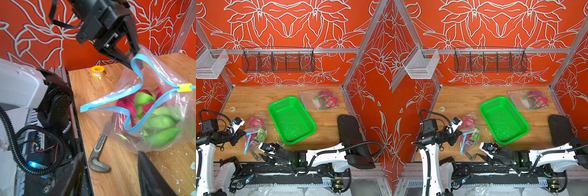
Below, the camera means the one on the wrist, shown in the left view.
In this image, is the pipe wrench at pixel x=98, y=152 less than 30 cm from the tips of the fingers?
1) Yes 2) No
1
